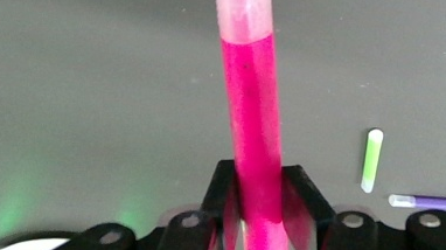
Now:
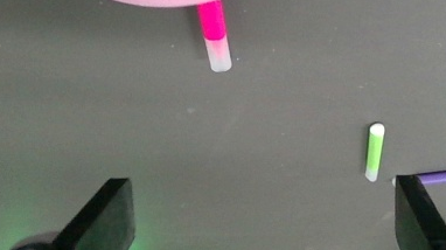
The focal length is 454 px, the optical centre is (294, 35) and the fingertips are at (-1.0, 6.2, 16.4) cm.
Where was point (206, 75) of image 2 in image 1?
[211, 48]
